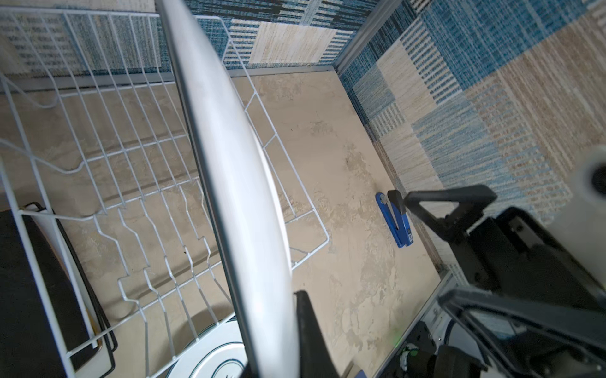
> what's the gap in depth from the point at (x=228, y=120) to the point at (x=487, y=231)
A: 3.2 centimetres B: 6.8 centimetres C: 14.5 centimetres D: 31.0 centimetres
C
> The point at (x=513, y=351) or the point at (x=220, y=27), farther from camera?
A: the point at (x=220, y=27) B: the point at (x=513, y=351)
A
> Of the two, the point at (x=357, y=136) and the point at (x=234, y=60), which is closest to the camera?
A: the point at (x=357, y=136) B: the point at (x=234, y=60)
B
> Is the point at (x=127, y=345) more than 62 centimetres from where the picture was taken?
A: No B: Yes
A
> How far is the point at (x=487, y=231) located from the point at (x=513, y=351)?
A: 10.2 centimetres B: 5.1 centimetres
A
